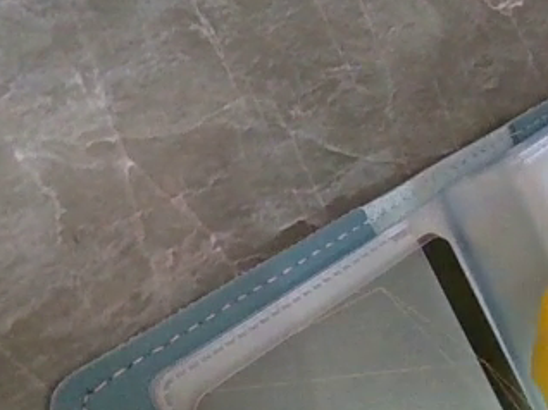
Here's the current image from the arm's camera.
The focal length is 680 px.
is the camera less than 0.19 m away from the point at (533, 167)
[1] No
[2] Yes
2
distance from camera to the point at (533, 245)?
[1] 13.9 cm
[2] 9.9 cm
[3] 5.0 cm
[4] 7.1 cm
1
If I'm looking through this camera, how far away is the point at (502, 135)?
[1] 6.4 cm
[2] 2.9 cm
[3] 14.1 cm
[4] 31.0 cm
3
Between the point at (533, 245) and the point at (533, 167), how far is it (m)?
0.017 m
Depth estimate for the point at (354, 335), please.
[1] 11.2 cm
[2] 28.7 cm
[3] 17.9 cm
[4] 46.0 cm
1
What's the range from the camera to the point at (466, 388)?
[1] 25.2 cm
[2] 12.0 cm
2
